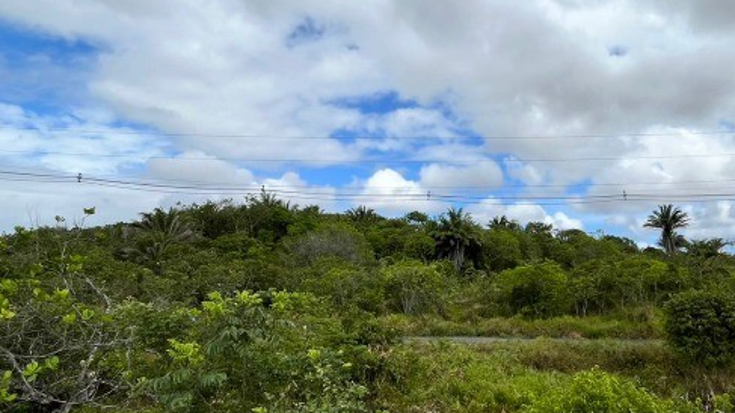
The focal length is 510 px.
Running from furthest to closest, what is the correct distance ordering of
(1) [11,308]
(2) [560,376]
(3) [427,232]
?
(3) [427,232]
(2) [560,376]
(1) [11,308]

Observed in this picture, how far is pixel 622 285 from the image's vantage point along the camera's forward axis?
18.9 metres

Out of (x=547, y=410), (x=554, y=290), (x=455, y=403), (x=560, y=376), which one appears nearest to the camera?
(x=547, y=410)

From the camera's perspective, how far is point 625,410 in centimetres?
334

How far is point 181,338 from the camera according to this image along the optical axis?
4508 mm

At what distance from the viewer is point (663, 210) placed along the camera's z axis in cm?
3656

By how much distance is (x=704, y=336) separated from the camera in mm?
9727

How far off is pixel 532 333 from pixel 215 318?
50.5 feet

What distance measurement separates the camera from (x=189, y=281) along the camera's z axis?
19830 millimetres

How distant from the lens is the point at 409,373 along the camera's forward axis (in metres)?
8.73

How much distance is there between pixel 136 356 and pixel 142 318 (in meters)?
0.39

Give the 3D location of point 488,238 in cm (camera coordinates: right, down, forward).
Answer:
(891, 240, 3591)

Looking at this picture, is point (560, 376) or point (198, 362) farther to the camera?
point (560, 376)

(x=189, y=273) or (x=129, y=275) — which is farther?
(x=189, y=273)

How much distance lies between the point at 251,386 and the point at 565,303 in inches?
725

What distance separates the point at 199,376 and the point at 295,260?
82.1 ft

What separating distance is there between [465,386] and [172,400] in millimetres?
6174

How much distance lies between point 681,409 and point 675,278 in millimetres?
17951

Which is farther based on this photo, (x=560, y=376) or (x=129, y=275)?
(x=129, y=275)

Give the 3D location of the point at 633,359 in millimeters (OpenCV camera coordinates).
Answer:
(6499, 3757, 11483)

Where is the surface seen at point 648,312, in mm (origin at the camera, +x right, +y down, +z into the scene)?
(10275, 3909, 17135)

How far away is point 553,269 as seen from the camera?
2060 centimetres

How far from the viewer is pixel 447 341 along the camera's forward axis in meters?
13.2
